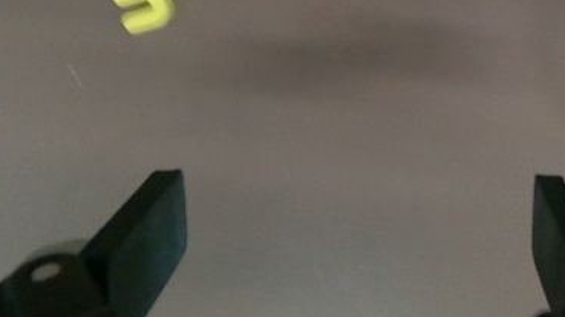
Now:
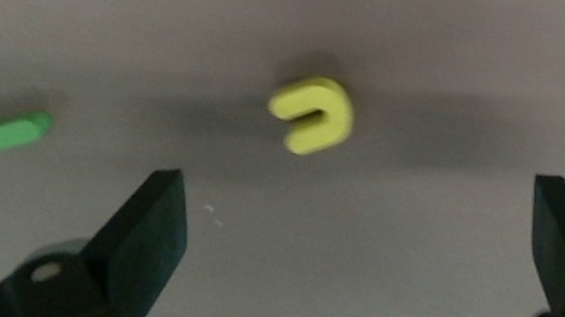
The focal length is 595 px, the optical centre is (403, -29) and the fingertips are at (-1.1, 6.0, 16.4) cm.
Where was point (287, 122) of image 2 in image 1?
[124, 9]
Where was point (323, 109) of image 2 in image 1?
[151, 2]
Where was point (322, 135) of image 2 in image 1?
[149, 21]
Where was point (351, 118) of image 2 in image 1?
[171, 10]
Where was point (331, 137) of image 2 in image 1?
[156, 22]
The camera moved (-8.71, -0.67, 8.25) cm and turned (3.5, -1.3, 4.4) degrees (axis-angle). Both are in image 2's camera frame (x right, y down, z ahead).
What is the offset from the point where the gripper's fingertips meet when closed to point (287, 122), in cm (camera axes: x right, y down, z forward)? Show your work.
Match in image 1: (124, 9)
Lens distortion: small
Without the rotation = (124, 9) rotated by (-3.5, 1.3, -4.4) degrees = (144, 66)
Disparity in x = 144 - 287 = -143 px
Pixels from centre = 144 - 403 = -259 px
Depth = (focal length · move right - pixels from centre · move ahead) / disparity = (595 · (-8.71) - (-259) · 8.25) / (-143) = (-5182.45 - (-2136.75)) / (-143) = -3045.7 / (-143) = 21.3 cm
Right of the camera = (x - centre x) · depth / focal length = (287 - 403) · 21.3 / 595 = -4.2 cm
Down from the camera = (y - centre y) · depth / focal length = (122 - (-29)) · 21.3 / 595 = 5.4 cm
Offset = (right, down, depth) - fingertips = (-4.2, 5.4, 21.3) - (-1.1, 6.0, 16.4) = (-3.1, -0.6, 4.9) cm
Between the fingers? no
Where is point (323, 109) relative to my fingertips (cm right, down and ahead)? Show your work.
Match in image 1: (151, 2)
Lens distortion: small
Without the rotation = (151, 2) rotated by (-3.5, 1.3, -4.4) degrees = (170, 57)
Disparity in x = 170 - 323 = -153 px
Pixels from centre = 170 - 403 = -233 px
Depth = (focal length · move right - pixels from centre · move ahead) / disparity = (595 · (-8.71) - (-233) · 8.25) / (-153) = (-5182.45 - (-1922.25)) / (-153) = -3260.2 / (-153) = 21.3 cm
Right of the camera = (x - centre x) · depth / focal length = (323 - 403) · 21.3 / 595 = -2.9 cm
Down from the camera = (y - centre y) · depth / focal length = (109 - (-29)) · 21.3 / 595 = 4.9 cm
Offset = (right, down, depth) - fingertips = (-2.9, 4.9, 21.3) - (-1.1, 6.0, 16.4) = (-1.8, -1.1, 4.9) cm
Between the fingers? no
